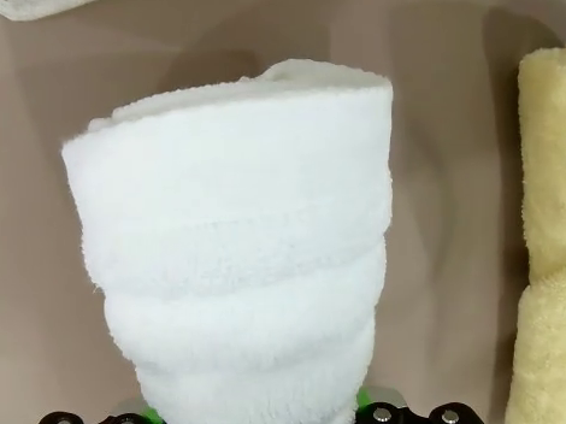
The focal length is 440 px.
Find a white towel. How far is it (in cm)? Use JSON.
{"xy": [235, 286], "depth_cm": 8.1}
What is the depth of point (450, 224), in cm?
17.6
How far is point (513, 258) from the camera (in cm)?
18.9
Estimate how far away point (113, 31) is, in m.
0.131
